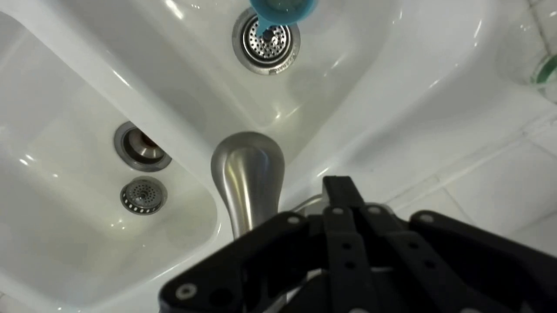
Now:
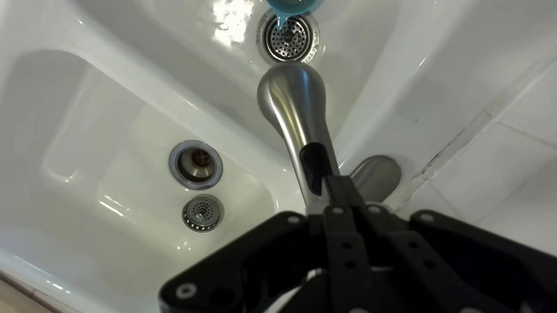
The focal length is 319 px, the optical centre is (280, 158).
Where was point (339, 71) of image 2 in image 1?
[311, 87]
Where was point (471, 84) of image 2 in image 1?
[429, 149]
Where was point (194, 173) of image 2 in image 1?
[142, 152]
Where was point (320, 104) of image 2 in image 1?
[276, 192]
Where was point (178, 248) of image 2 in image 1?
[112, 225]
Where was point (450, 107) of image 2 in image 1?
[405, 165]
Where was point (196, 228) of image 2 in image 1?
[133, 209]
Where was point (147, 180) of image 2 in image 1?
[86, 152]
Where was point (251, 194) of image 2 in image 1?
[198, 187]
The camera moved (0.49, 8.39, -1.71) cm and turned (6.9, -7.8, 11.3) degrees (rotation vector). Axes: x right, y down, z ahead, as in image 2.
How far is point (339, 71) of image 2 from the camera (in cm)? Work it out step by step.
Match in image 1: (311, 87)
Lens distortion: small
Corrected for the turn = (311, 87) rotated by (-6.9, 7.8, -11.3) degrees = (343, 116)
Disparity in y = 116 - 71 = 45 px
Pixels from centre = 116 - 158 = -42 px
Depth = (focal length × move down - pixels from centre × move ahead) / disparity = (319 × 8.39 - (-42) × (-1.71)) / 45 = (2676.41 - 71.82) / 45 = 2604.59 / 45 = 57.9 cm
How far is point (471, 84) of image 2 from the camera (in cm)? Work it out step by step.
Match in image 1: (429, 149)
Lens distortion: small
Corrected for the turn = (429, 149) rotated by (-6.9, 7.8, -11.3) degrees = (484, 152)
Disparity in y = 152 - 84 = 68 px
Pixels from centre = 152 - 158 = -6 px
Depth = (focal length × move down - pixels from centre × move ahead) / disparity = (319 × 8.39 - (-6) × (-1.71)) / 68 = (2676.41 - 10.26) / 68 = 2666.15 / 68 = 39.2 cm
